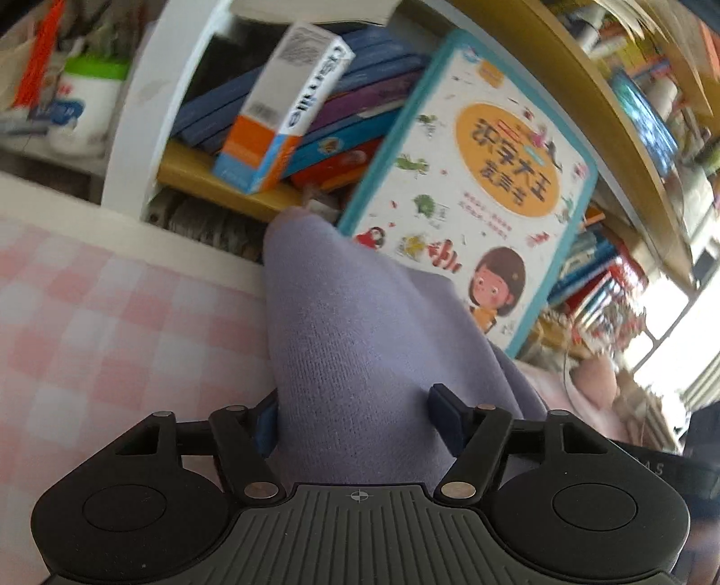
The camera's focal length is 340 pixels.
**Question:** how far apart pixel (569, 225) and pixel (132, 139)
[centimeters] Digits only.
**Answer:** 43.3

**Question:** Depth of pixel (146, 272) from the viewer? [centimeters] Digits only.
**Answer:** 18.5

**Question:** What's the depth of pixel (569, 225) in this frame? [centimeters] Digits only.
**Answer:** 32.6

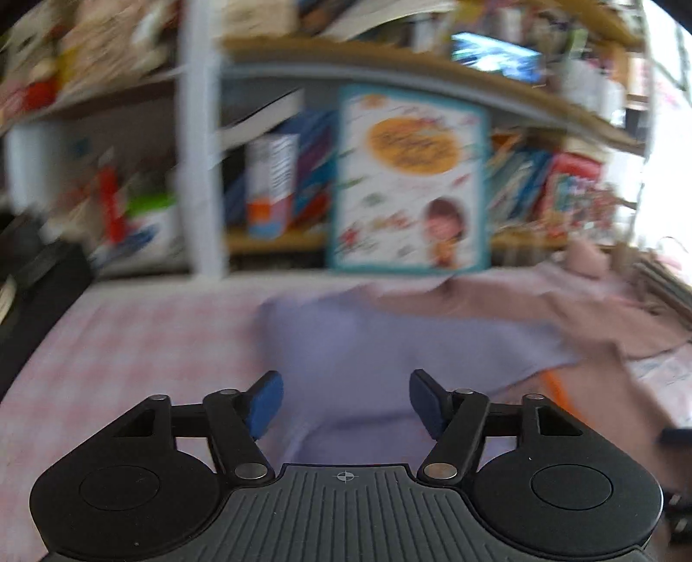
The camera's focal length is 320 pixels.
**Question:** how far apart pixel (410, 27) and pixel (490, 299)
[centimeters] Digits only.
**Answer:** 43.2

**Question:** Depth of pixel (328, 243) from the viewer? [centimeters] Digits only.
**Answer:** 44.2

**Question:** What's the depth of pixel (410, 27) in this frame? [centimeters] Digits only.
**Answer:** 36.7

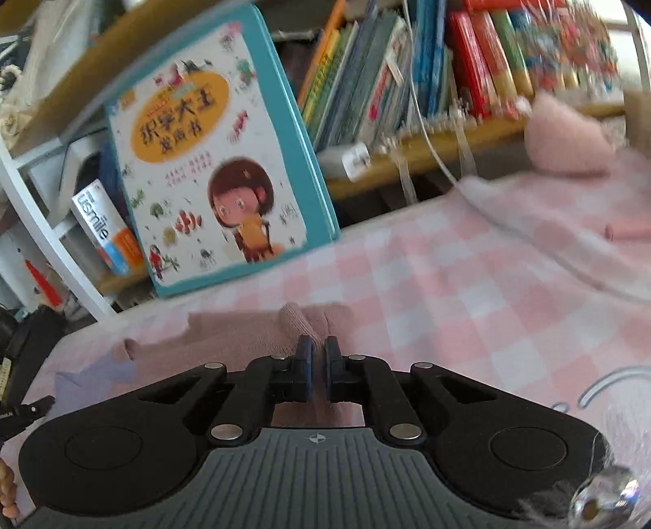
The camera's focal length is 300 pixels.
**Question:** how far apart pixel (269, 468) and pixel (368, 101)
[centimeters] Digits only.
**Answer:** 36.3

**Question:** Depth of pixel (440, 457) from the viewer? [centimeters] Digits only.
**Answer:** 4.6

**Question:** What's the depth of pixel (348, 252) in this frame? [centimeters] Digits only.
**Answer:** 26.3

